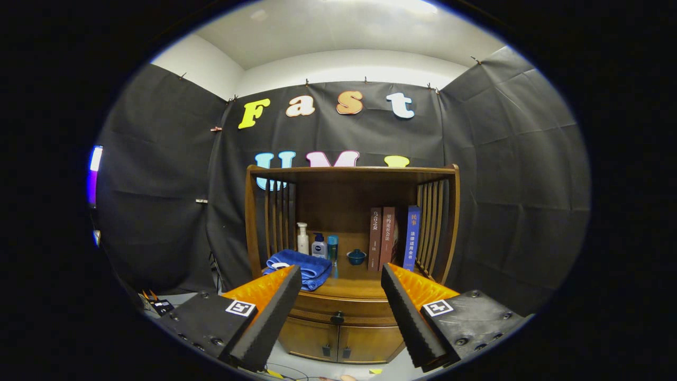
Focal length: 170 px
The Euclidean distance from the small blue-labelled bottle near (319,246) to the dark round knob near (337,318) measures 35.2 centimeters.
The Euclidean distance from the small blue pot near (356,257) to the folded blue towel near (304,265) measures 21.8 centimeters.
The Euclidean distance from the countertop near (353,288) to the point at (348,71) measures 167.5 centimeters.
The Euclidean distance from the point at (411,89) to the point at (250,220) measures 144.9 centimeters.
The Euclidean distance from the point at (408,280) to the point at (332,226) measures 66.2 centimeters.
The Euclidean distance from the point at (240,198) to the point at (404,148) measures 120.7 centimeters.
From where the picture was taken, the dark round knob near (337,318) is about 33.6 centimeters away.
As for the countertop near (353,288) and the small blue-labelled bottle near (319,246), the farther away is the small blue-labelled bottle.
